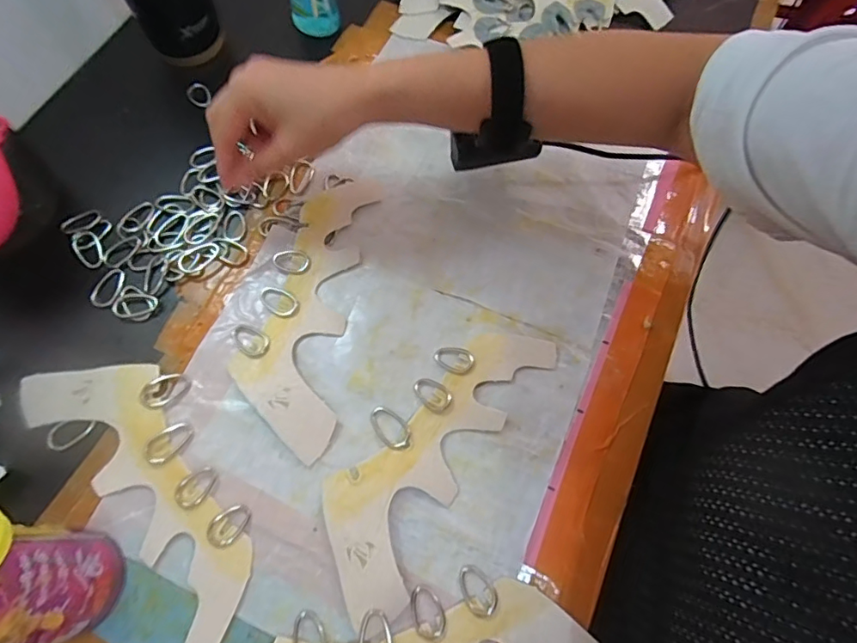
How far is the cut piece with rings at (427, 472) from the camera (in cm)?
36.1
